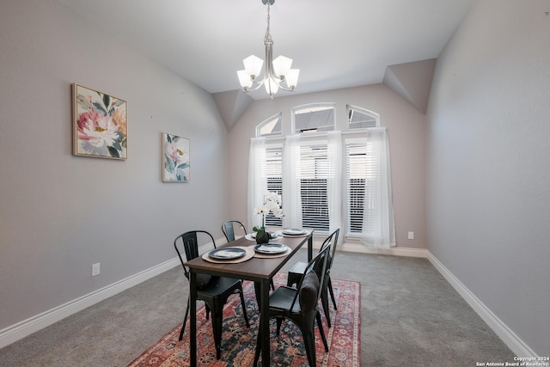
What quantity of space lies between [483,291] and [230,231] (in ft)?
8.27

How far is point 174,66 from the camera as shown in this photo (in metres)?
3.57

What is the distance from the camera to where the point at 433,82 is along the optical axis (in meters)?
3.56

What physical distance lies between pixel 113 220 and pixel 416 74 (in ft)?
14.8

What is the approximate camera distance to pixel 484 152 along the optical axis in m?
2.20

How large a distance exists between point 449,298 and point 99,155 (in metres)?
4.05

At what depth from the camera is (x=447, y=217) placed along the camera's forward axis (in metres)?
3.10

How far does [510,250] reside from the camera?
1847 millimetres

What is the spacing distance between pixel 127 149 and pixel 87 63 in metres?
0.96

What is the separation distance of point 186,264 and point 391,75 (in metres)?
3.85

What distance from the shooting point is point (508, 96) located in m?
1.87

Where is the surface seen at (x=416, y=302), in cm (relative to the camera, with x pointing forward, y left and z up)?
(254, -148, -124)

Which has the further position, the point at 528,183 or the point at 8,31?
the point at 8,31

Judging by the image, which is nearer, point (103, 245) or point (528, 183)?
point (528, 183)

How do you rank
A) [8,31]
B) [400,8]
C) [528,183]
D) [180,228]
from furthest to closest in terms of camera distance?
[180,228], [400,8], [8,31], [528,183]

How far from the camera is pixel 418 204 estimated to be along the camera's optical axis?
160 inches

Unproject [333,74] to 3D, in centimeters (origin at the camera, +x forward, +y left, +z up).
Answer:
(385, -92, 173)

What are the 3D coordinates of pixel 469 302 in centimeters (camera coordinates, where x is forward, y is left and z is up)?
(245, -196, -120)

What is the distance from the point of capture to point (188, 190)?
4.01m

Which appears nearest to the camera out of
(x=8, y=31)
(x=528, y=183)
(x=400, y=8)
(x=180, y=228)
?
(x=528, y=183)

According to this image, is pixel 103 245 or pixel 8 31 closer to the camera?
pixel 8 31

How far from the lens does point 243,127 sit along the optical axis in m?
5.07

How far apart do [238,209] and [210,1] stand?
364 centimetres
